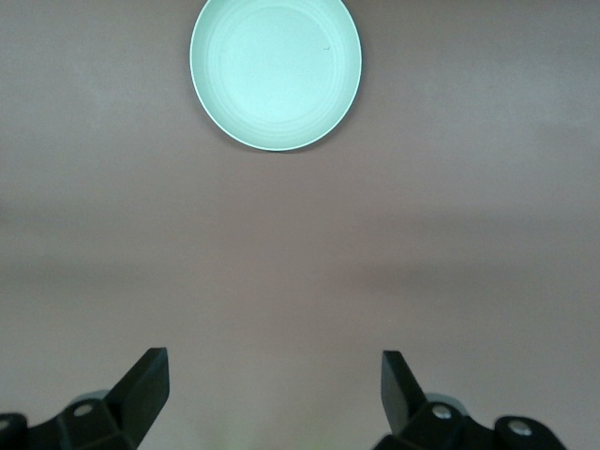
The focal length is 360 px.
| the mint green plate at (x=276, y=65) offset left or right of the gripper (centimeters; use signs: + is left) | 2 |
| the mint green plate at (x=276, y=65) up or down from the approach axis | up |
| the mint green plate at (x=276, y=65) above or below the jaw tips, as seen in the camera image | above |
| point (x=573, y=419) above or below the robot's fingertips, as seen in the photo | below |
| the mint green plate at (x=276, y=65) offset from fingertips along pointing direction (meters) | 0.36 |
